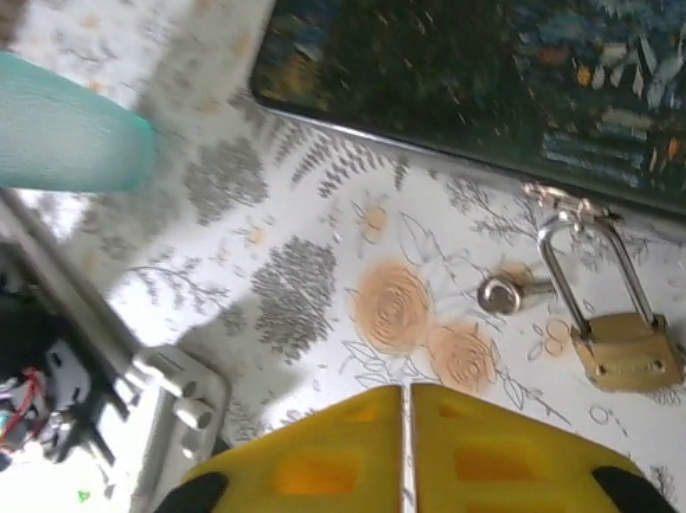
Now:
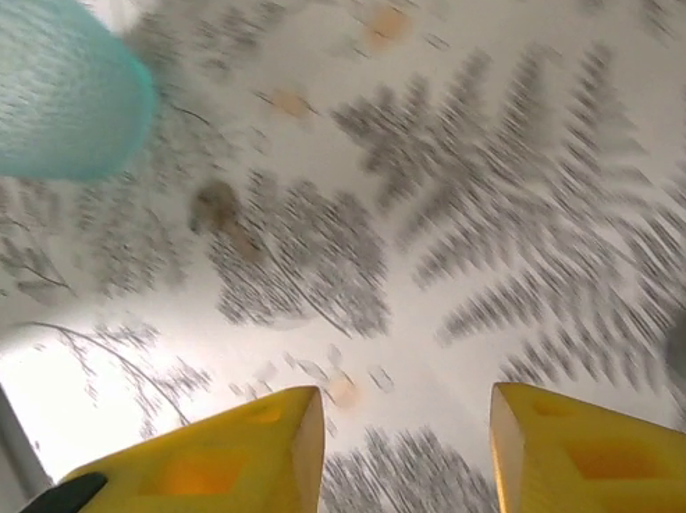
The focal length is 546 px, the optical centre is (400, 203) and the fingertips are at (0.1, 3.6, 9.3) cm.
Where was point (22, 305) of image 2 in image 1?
[114, 265]
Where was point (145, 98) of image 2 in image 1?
[146, 134]
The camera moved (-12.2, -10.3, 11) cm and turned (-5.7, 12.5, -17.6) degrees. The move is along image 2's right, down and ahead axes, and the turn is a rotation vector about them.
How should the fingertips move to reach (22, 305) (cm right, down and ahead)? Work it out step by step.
Same point in image 1: (114, 265)
Lens distortion: small
Without the rotation = (114, 265) rotated by (5.7, -12.5, 17.6) degrees = (-57, 93)
Shift in y = 93 - 305 = -212 px
Pixels from centre = 93 - 203 = -110 px
Depth = (focal length * move down - pixels from centre * move ahead) / shift = (546 * (-10.3) - (-110) * 11) / (-212) = (-5623.8 - (-1210)) / (-212) = -4413.8 / (-212) = 20.8 cm
Right of the camera ~ -14.6 cm
Down from the camera ~ 3.9 cm
Offset = (right, down, depth) - fingertips = (-14.6, 3.9, 20.8) - (0.1, 3.6, 9.3) = (-14.7, 0.3, 11.5) cm
If I closed now, would that point be between the fingertips? no
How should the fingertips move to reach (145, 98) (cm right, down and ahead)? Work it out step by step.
Same point in image 1: (146, 134)
Lens distortion: small
Without the rotation = (146, 134) rotated by (5.7, -12.5, 17.6) degrees = (24, -42)
Shift in y = -42 - 98 = -140 px
Pixels from centre = -42 - 203 = -245 px
Depth = (focal length * move down - pixels from centre * move ahead) / shift = (546 * (-10.3) - (-245) * 11) / (-140) = (-5623.8 - (-2695)) / (-140) = -2928.8 / (-140) = 20.9 cm
Right of the camera ~ -9.9 cm
Down from the camera ~ -4.1 cm
Offset = (right, down, depth) - fingertips = (-9.9, -4.1, 20.9) - (0.1, 3.6, 9.3) = (-10.0, -7.7, 11.6) cm
If I closed now, would that point be between the fingertips? no
